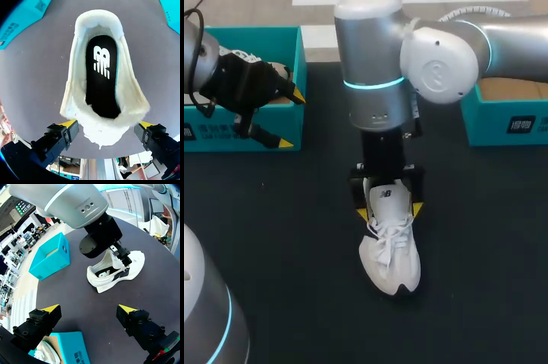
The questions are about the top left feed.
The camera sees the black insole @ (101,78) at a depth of 14.3 centimetres.
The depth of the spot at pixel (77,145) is 27.7 centimetres.
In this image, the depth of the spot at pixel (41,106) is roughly 22.7 centimetres.
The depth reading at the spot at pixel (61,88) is 19.8 centimetres.
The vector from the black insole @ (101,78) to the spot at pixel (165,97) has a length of 23.2 centimetres.
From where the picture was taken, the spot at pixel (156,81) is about 16.3 centimetres away.
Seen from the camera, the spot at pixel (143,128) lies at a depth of 6.9 centimetres.
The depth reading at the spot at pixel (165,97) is 17.3 centimetres.
